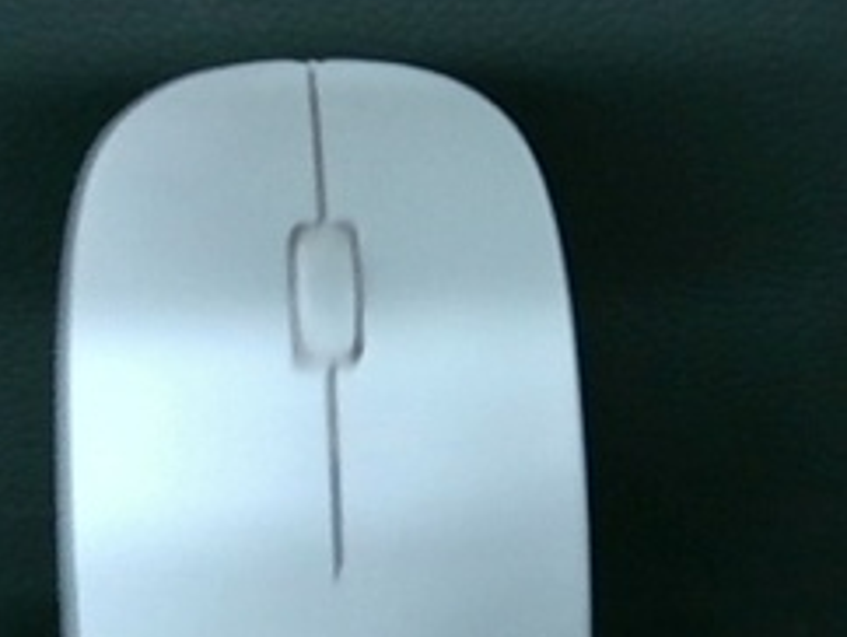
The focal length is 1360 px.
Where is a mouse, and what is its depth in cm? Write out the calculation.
Location: (323, 558)
Opposite edges: (61, 548), (586, 528)
Span in pixels = √((586 − 61)² + (548 − 528)²) = 525 px
True span ≈ 5.0 cm
Distance from the camera = focal length × true span / span in pixels = 1360 × 5.0 / 525 = 13.0 cm
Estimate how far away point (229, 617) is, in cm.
12.8
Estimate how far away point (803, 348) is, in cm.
17.9
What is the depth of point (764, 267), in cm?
17.7
